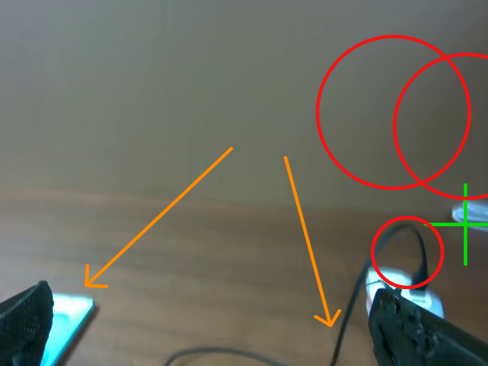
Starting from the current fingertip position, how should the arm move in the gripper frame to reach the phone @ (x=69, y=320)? 0.174 m left, 0.246 m down and 0.218 m forward to reach the phone @ (x=69, y=320).
